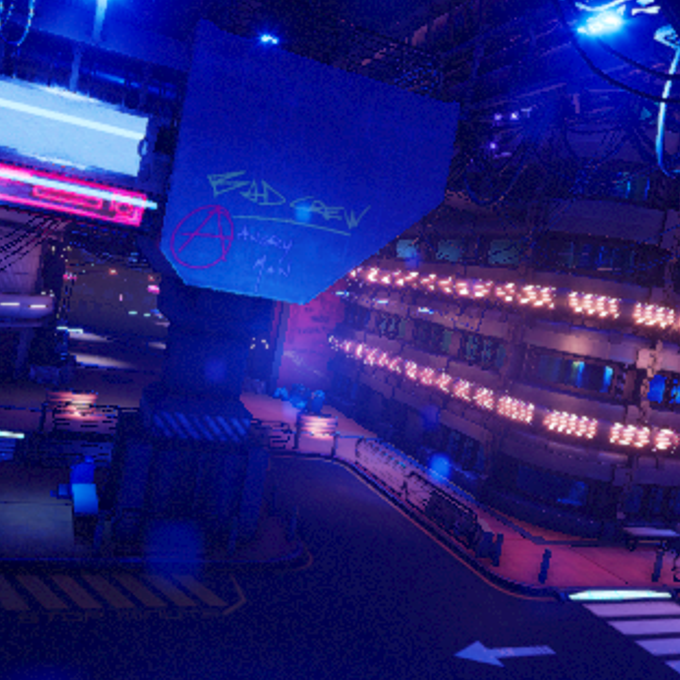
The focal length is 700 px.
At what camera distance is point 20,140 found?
50.2 ft

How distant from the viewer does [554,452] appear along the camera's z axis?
27.7 metres

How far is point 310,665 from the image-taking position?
1531cm

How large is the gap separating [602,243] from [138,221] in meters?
18.3

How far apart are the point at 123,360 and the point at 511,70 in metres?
37.7

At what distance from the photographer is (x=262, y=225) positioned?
690 inches

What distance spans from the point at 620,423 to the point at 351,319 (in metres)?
22.6

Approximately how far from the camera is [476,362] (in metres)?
32.7

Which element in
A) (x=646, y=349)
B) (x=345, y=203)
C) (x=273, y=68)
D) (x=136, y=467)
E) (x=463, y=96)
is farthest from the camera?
(x=646, y=349)

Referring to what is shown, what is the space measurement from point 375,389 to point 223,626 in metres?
25.3

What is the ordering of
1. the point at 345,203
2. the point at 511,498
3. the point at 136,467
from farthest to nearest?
the point at 511,498, the point at 136,467, the point at 345,203

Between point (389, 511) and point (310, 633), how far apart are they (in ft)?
35.0

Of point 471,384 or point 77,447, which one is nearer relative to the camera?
point 77,447

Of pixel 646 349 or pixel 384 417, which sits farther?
pixel 384 417

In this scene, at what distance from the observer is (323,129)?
1776 cm

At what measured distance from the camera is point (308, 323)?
1851 inches

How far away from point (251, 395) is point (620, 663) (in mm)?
30823

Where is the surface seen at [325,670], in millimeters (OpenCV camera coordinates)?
(-275, 7095, 15240)

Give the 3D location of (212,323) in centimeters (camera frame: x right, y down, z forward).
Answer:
(-367, -50, 2042)

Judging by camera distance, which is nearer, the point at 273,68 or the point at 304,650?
the point at 304,650

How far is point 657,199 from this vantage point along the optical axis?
2680cm

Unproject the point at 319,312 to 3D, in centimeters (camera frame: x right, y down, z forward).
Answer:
(-131, -190, 4719)

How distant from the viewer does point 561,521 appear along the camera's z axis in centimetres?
2744
